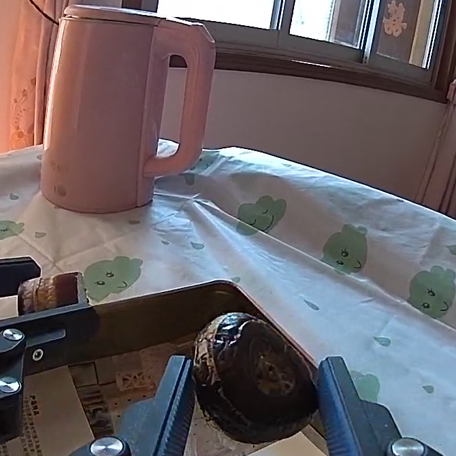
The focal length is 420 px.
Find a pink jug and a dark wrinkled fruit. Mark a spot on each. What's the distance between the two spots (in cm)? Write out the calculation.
Pink jug: pixel (109, 69), depth ≈ 36.2 cm
Dark wrinkled fruit: pixel (253, 382), depth ≈ 10.9 cm
Difference in the image plane ≈ 26.0 cm
Depth difference = 36.2 - 10.9 = 25.3 cm
Total distance = √(difference in the image plane² + depth difference²) = √(26.0² + 25.3²) = 36.3 cm
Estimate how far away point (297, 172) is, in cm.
45.7
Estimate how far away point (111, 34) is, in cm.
34.3
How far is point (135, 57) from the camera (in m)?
0.362
